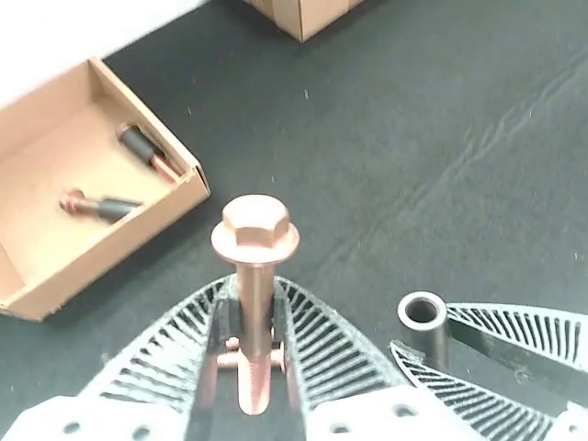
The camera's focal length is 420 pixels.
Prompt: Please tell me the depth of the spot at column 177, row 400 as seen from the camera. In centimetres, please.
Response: The spot at column 177, row 400 sits about 8.1 centimetres away.

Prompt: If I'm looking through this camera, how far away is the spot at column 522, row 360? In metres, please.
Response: 0.146 metres or so.

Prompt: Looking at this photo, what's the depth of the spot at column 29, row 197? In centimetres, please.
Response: 32.2 centimetres from the camera.

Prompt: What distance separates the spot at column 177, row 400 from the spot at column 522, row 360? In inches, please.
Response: Just about 4.8 inches.

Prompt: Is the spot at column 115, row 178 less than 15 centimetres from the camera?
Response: no

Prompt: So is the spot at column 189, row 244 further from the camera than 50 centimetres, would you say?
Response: no

